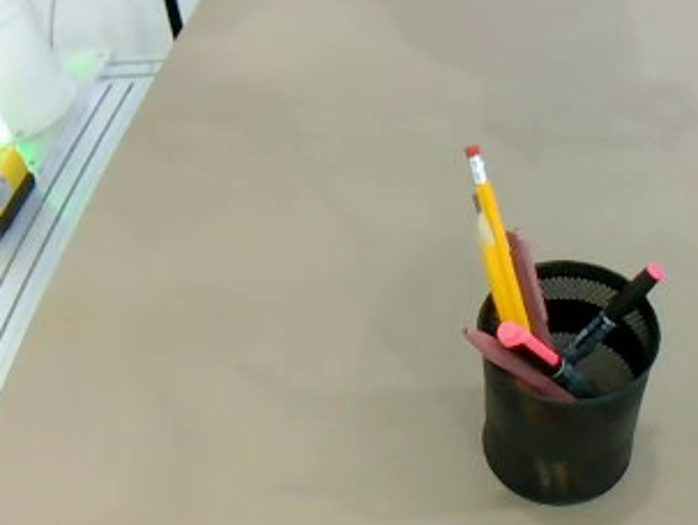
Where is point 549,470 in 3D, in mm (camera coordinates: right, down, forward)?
(96, 101, 387)

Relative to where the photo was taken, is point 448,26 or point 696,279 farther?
point 448,26

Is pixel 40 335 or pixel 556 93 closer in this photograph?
pixel 40 335

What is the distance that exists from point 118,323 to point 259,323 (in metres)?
0.098

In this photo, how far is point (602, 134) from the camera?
608mm

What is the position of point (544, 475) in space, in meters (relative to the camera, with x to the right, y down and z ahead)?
(0.094, 0.104, 0.391)

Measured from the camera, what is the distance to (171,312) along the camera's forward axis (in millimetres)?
543

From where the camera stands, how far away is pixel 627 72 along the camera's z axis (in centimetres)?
66.2

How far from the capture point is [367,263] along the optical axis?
1.800 ft

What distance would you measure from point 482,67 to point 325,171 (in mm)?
173

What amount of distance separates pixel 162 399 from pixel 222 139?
24.5 cm

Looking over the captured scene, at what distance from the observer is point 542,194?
57.0 cm

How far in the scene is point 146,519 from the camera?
44.0 centimetres

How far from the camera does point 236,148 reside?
65.2cm

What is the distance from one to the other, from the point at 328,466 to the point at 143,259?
22.1cm

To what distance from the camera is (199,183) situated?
0.629m

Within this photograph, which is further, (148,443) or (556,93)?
(556,93)

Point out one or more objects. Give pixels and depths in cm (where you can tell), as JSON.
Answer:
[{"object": "holder", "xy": [572, 383], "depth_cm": 35.8}, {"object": "orange-yellow pencil", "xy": [496, 256]}]
